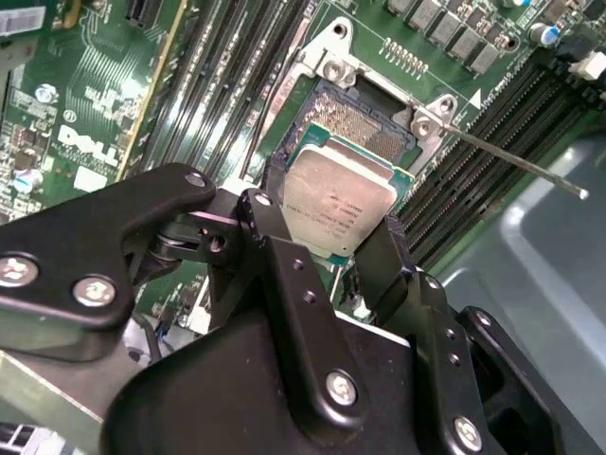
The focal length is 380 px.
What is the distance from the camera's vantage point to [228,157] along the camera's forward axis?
0.562 feet

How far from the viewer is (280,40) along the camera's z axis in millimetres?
145

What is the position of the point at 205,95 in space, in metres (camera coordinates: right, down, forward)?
(-0.040, -0.054, 0.155)

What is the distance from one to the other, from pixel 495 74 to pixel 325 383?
0.492 ft

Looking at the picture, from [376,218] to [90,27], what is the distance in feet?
0.438

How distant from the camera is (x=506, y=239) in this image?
0.185m

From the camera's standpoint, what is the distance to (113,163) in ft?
0.570

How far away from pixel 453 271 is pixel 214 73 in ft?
0.516

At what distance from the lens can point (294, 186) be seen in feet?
0.469

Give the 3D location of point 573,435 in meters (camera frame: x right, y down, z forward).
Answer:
(0.062, 0.048, 0.085)

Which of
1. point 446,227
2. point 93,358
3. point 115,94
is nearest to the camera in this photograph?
point 93,358

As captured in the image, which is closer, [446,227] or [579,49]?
[579,49]

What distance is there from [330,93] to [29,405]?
13.8cm

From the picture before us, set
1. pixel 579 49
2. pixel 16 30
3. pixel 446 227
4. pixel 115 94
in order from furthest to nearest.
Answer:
1. pixel 446 227
2. pixel 115 94
3. pixel 579 49
4. pixel 16 30

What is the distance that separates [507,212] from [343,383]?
16.3 centimetres

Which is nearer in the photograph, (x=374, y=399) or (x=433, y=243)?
(x=374, y=399)

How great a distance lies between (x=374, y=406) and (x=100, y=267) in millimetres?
57

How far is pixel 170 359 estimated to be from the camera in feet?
0.205

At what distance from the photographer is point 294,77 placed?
15.3 cm

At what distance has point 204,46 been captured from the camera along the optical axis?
0.478 feet

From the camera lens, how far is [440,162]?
176mm

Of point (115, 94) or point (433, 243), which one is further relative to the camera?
point (433, 243)

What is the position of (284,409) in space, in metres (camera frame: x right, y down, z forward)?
(-0.003, 0.031, 0.063)
